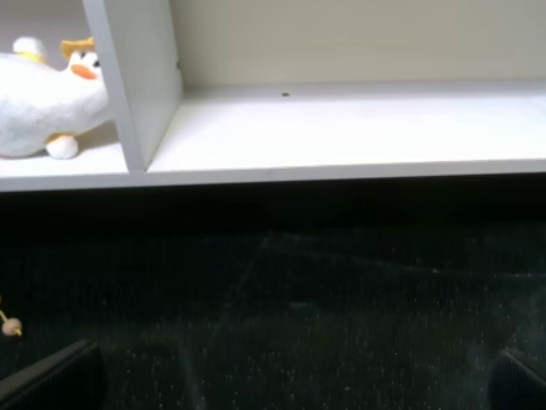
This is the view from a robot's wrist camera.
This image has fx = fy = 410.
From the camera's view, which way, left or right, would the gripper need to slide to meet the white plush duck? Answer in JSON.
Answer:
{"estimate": "left"}
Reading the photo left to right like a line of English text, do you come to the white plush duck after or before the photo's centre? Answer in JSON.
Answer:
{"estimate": "before"}
